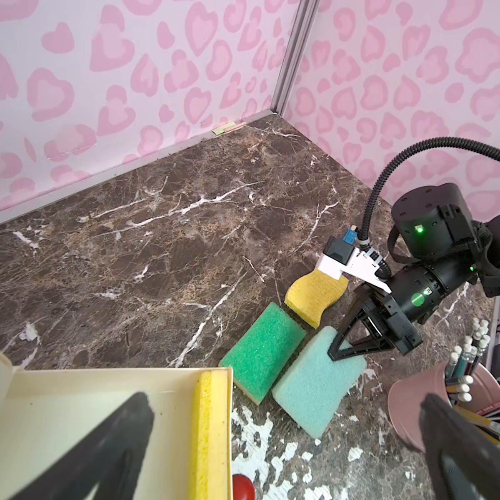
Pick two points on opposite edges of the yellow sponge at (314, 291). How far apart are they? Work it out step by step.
Real size ≈ 6.4 cm
Edge pixels: (298, 278), (331, 304)
Apparent size = √((331 − 298)² + (304 − 278)²) = 42 px
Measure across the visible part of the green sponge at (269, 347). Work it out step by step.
Real size ≈ 11.2 cm
Edge pixels: (237, 385), (293, 320)
Apparent size = √((293 − 237)² + (385 − 320)²) = 86 px
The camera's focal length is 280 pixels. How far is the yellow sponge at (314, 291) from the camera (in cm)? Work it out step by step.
Depth = focal length × real size ÷ apparent size = 280 × 6.4 ÷ 42 = 42.7 cm
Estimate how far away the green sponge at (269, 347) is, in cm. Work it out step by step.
Depth = focal length × real size ÷ apparent size = 280 × 11.2 ÷ 86 = 36.5 cm
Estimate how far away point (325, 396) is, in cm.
33.9
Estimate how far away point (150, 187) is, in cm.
48.9
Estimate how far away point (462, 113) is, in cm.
58.5
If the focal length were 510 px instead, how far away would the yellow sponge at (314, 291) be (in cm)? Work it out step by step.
Depth = focal length × real size ÷ apparent size = 510 × 6.4 ÷ 42 = 77.7 cm
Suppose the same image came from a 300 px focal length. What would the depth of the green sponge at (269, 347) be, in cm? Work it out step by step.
Depth = focal length × real size ÷ apparent size = 300 × 11.2 ÷ 86 = 39.1 cm
